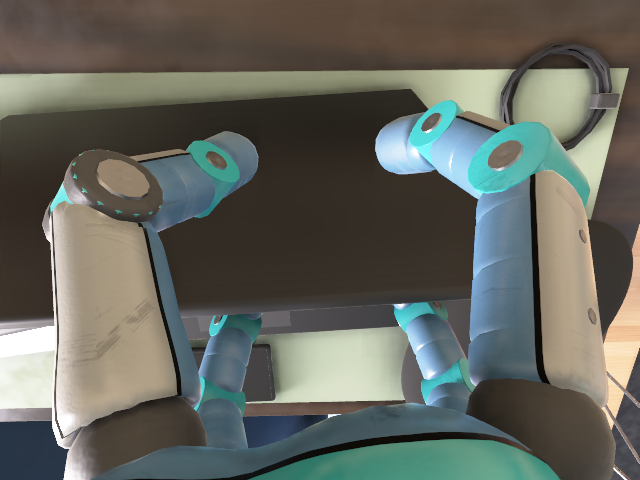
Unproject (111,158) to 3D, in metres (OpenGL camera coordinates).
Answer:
(-0.036, 0.014, -0.065)

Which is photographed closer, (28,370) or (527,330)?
(527,330)

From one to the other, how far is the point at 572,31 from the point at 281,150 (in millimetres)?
266

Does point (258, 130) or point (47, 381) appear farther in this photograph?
point (47, 381)

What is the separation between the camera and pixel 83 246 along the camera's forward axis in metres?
0.05

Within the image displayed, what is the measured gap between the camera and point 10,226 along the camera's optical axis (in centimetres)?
15.9

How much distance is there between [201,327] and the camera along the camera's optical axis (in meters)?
0.37

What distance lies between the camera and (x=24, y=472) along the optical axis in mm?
461

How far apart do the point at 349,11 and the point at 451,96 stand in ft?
0.35

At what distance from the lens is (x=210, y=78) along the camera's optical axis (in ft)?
0.99

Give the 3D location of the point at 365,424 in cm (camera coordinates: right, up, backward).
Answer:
(0.4, -1.7, -3.4)

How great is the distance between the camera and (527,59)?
0.997ft

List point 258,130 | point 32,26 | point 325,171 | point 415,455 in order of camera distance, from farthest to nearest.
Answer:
1. point 32,26
2. point 258,130
3. point 325,171
4. point 415,455

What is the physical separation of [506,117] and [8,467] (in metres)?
0.68

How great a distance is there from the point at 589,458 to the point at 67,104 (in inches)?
15.03

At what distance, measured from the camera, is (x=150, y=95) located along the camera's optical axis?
306 millimetres

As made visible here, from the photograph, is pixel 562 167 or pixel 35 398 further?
pixel 35 398

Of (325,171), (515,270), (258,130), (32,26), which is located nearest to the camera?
(515,270)

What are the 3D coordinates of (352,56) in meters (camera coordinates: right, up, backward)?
(0.026, 0.148, -0.301)

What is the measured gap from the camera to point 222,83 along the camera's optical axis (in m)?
0.30

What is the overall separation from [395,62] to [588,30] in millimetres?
154

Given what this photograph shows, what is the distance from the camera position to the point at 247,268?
0.13m

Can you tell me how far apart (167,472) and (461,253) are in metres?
0.11
